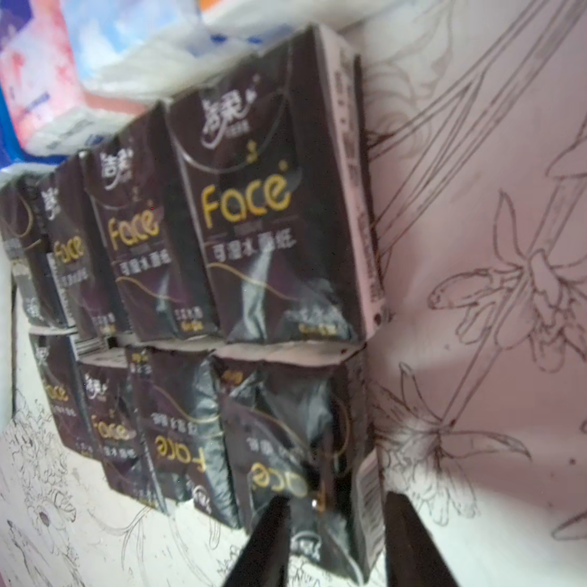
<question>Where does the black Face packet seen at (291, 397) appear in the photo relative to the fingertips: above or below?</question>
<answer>Above.</answer>
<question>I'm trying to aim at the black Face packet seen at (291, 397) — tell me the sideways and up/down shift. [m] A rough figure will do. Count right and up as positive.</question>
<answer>(-0.01, +0.03)</answer>
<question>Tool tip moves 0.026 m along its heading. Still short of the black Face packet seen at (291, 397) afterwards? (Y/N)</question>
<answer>N.</answer>
